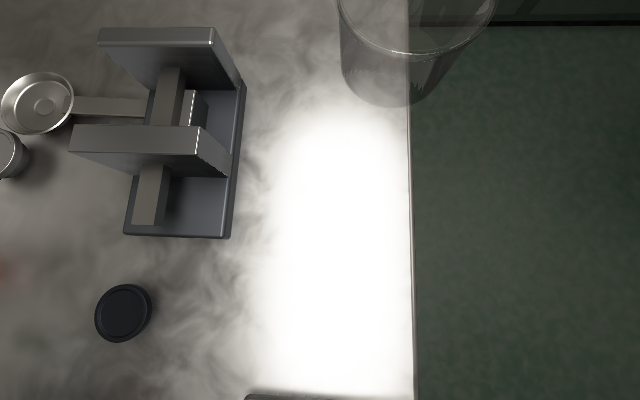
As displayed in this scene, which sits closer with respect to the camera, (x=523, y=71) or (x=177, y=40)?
(x=177, y=40)

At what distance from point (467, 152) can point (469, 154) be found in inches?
0.55

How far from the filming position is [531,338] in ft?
3.609

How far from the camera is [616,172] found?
1.221m

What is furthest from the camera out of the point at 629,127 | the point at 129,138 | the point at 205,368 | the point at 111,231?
the point at 629,127

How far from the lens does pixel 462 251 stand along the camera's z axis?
1185 mm

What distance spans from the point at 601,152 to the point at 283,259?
1.738 metres

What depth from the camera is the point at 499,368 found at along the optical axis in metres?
1.084

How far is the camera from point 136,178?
0.320 meters

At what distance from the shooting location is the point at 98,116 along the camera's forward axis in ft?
1.182

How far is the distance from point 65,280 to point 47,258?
41 mm

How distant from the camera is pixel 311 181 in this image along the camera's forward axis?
1.095 ft

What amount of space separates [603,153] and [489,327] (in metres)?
1.033

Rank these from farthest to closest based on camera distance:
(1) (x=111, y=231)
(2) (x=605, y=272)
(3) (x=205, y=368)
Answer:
(2) (x=605, y=272) → (1) (x=111, y=231) → (3) (x=205, y=368)

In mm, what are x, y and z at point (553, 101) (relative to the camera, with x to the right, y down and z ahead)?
(1214, -512, 1307)

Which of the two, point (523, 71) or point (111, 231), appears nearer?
point (111, 231)

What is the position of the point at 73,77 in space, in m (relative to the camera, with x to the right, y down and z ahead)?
(-0.377, -0.187, 0.385)

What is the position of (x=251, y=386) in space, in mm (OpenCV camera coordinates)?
(-79, 215, 290)

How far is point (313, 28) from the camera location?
380 millimetres

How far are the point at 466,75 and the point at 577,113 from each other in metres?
0.579

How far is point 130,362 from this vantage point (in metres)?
0.301

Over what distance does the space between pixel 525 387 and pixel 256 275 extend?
139.9 centimetres
